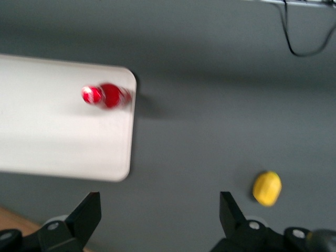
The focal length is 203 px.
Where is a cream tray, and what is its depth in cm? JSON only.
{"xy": [47, 131], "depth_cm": 48.5}
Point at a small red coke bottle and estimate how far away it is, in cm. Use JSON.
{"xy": [104, 96], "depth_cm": 33.5}
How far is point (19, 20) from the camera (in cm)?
45.7
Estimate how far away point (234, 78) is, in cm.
49.1
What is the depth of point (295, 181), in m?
0.53
